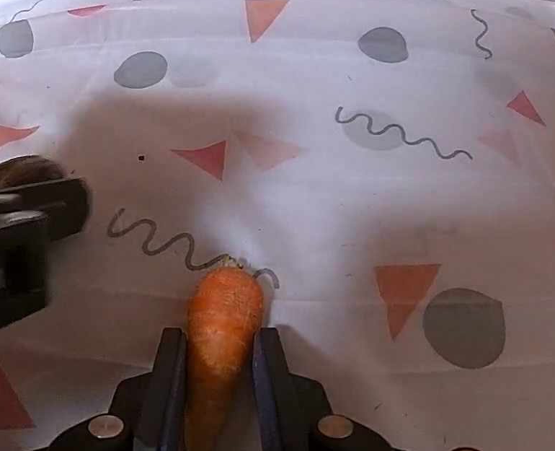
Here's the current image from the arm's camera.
From the camera's point of view, is the carrot more than 6 cm away? If it isn't there, say NOT_FOUND. -> yes
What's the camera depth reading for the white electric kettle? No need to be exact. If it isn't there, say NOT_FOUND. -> NOT_FOUND
